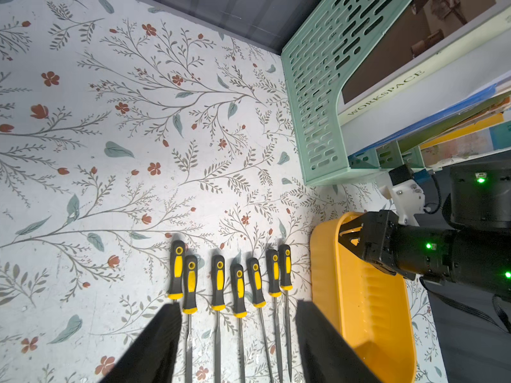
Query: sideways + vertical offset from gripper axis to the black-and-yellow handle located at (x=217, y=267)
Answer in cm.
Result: left 2.2 and down 11.4
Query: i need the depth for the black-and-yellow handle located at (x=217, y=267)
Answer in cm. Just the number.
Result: 27.0
